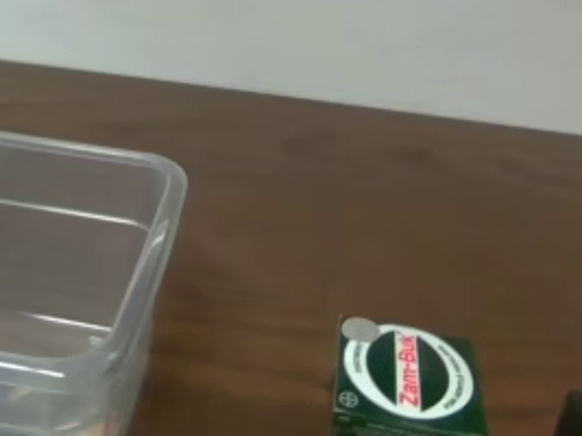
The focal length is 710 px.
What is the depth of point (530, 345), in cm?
36.9
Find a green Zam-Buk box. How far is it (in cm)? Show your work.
Position in the image: (408, 395)
Edge pixels: (337, 383), (483, 409)
Apparent size = √((483 - 337)² + (409 - 383)²) = 148 px
Real size ≈ 6.0 cm
Distance = focal length · real size / apparent size = 710 · 6.0 / 148 = 28.8 cm
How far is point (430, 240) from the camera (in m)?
0.443
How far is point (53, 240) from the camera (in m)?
0.330
